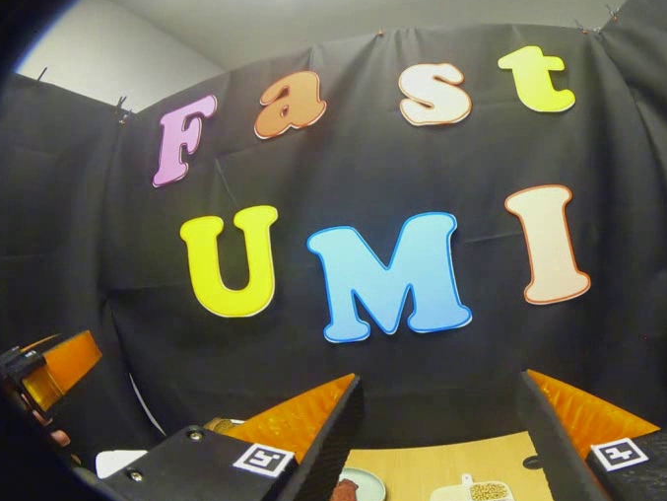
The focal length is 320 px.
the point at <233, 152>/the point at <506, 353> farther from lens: point at <233, 152>
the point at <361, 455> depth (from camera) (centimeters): 64
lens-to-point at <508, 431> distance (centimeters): 56
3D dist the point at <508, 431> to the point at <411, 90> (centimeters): 103
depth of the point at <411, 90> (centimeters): 73
